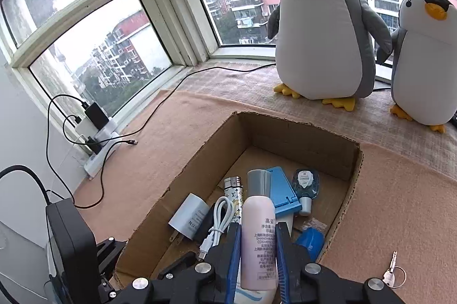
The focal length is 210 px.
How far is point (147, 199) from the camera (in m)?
0.30
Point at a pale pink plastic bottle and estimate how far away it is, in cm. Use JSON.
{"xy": [259, 268], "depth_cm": 10.3}
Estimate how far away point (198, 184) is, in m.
0.25
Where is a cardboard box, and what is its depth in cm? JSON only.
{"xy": [249, 141], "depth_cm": 29.5}
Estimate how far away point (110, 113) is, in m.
0.47
